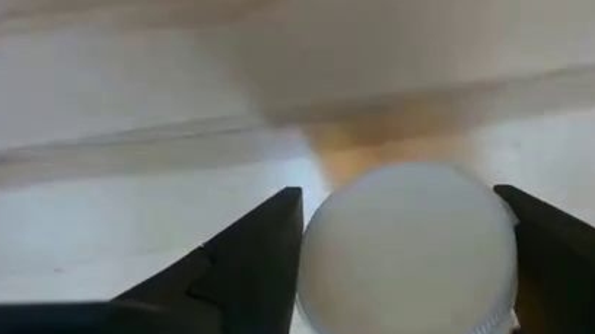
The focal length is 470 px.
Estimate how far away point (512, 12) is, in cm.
10.6
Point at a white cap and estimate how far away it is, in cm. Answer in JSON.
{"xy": [407, 264], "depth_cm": 9.0}
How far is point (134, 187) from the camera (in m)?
0.119
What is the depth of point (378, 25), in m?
0.102
